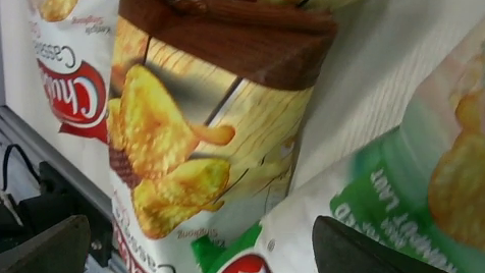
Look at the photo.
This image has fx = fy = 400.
Depth-wise, along the approach, the brown chips bag near (214, 75) lies in front of the fingers by 8.6 centimetres.
The lateral shift required before the jaws line up with the brown chips bag near (214, 75) is 0.7 centimetres right.
